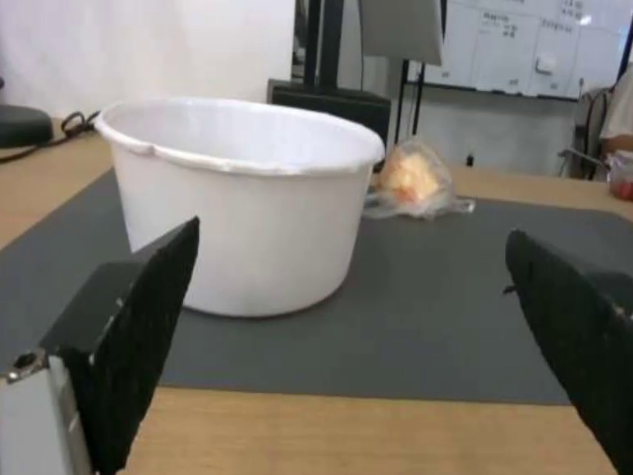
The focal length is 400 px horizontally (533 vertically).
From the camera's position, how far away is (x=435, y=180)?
512 millimetres

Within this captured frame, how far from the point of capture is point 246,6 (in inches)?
29.13

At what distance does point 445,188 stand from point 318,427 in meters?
0.362

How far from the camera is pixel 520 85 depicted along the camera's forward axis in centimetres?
298.5

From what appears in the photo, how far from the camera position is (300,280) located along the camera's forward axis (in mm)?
286

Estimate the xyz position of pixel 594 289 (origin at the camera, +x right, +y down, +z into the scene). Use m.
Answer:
(0.065, 0.009, 0.092)

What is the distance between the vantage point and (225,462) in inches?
7.70

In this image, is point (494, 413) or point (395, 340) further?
point (395, 340)

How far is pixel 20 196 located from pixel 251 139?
9.84 inches

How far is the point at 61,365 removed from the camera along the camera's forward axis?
76 millimetres

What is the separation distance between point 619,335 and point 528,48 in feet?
11.079

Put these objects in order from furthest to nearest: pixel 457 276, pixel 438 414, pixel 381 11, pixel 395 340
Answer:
pixel 381 11 > pixel 457 276 > pixel 395 340 > pixel 438 414

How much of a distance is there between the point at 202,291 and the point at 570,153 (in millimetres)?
2489

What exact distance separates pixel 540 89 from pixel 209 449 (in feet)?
11.281

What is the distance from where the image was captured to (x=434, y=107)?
10.432 ft

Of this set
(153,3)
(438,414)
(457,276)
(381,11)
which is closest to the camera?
(438,414)

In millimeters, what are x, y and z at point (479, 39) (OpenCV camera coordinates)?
(1179, -1075, 2877)

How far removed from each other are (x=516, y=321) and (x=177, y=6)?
690 mm

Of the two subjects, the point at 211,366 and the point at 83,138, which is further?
the point at 83,138

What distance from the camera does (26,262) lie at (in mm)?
315

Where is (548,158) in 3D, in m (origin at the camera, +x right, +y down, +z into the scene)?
(1.976, -0.504, 3.368)

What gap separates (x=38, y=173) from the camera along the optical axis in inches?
19.46

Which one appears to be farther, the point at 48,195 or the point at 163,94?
the point at 163,94
